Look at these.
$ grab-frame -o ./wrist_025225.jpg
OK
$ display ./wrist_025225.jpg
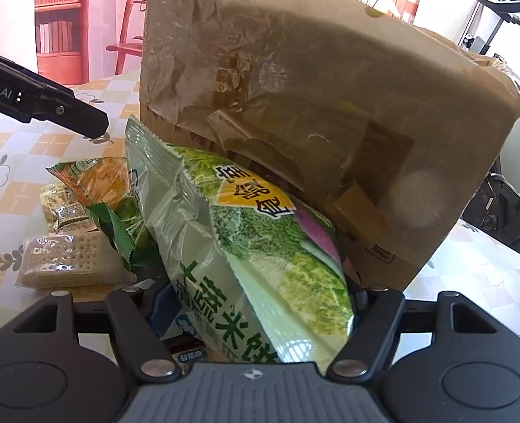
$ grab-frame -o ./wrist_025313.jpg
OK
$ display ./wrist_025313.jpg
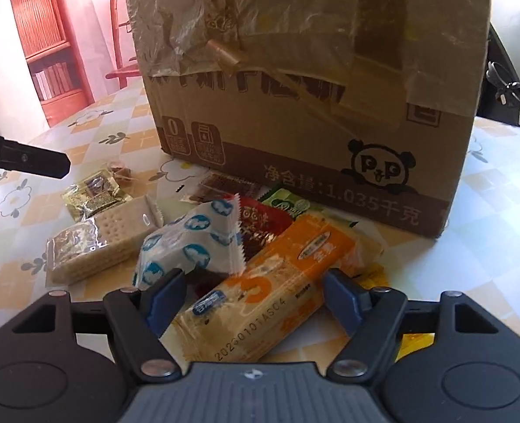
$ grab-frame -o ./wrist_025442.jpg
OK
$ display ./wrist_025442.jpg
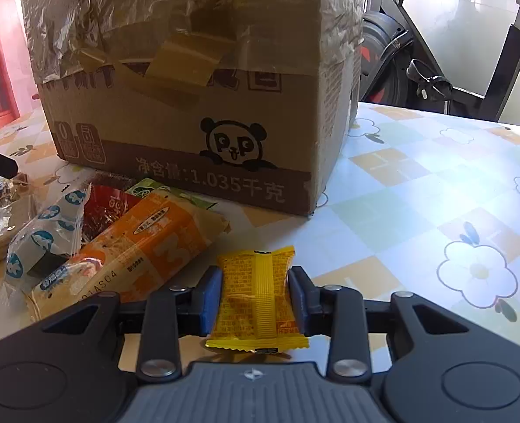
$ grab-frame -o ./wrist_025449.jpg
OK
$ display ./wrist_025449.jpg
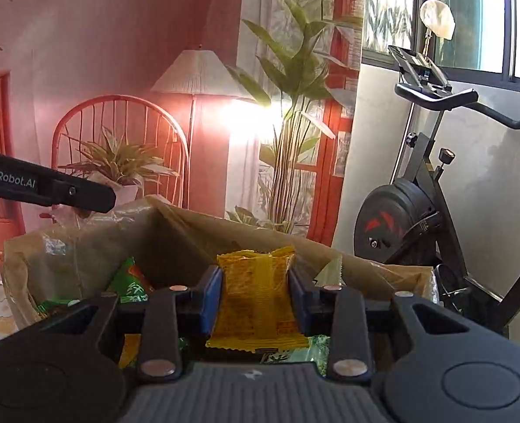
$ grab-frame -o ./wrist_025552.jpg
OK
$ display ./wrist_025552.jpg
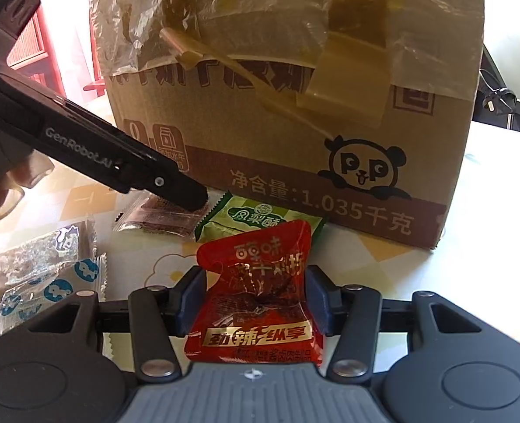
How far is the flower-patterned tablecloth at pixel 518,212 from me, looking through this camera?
199 mm.

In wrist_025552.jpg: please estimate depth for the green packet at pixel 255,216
205 mm.

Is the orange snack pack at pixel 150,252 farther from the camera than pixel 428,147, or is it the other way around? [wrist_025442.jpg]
Pixel 428,147.

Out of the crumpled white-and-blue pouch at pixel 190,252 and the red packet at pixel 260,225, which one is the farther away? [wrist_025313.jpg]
The red packet.

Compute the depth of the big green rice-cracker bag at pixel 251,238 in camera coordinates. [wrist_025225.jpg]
105 mm.

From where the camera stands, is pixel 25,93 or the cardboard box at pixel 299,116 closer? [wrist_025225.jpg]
Pixel 25,93.

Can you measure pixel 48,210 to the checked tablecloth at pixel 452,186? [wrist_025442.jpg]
308 mm.

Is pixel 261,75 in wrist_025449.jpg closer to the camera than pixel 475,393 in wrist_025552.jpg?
No.

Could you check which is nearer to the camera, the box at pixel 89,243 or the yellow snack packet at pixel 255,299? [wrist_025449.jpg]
The yellow snack packet.

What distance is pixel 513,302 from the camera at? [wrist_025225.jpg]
308 mm.

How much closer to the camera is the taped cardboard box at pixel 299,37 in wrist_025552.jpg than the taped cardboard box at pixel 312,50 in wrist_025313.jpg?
31 mm.

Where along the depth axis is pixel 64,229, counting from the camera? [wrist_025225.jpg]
277 mm.

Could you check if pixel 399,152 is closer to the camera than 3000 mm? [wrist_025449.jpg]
Yes.

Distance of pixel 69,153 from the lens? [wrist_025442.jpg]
302 mm.

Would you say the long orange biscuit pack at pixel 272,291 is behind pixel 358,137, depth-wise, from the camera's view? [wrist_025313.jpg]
No.

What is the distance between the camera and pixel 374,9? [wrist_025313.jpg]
143 mm.

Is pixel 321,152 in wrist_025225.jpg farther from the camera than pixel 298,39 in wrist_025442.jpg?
Yes.

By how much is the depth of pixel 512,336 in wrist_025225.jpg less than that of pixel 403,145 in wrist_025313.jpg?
131 mm.

